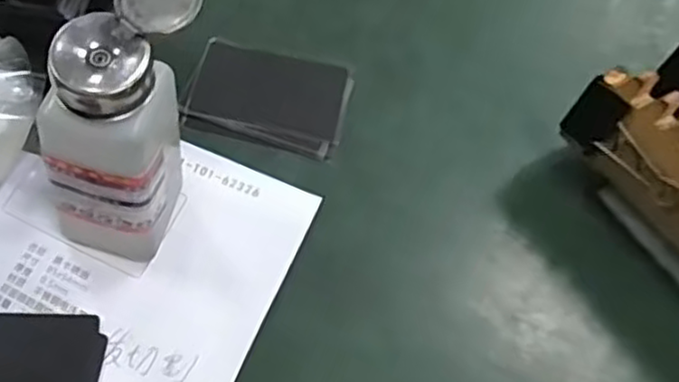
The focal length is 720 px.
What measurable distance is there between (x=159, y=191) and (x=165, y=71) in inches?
2.24

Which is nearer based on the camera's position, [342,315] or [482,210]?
[342,315]

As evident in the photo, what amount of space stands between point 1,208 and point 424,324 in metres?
0.22

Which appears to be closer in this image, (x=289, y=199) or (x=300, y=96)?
(x=289, y=199)

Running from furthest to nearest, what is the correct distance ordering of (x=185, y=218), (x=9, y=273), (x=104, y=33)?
(x=185, y=218)
(x=9, y=273)
(x=104, y=33)

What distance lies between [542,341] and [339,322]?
0.09 m

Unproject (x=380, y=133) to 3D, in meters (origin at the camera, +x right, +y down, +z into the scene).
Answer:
(0.020, -0.033, 0.423)

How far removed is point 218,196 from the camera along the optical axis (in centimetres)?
38.2

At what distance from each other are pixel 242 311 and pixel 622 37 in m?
0.29

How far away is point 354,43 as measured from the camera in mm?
454

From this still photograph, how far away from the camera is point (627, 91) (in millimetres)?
372

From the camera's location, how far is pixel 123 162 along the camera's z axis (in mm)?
279

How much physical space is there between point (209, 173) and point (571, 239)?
0.615ft

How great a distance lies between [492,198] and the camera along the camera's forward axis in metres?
0.41

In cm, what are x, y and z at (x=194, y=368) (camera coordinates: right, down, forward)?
(-6.8, 8.3, 33.4)

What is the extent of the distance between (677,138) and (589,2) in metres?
0.16

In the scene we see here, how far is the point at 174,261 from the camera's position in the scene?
1.179 ft

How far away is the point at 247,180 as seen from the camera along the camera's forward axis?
388mm

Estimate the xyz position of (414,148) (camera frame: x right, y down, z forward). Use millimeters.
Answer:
(38, -24, 422)

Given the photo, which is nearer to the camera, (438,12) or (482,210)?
(482,210)

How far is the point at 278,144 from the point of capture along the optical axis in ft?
1.32

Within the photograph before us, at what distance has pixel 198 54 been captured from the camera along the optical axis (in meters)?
0.42

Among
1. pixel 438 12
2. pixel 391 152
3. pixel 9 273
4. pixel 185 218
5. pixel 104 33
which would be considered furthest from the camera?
pixel 438 12
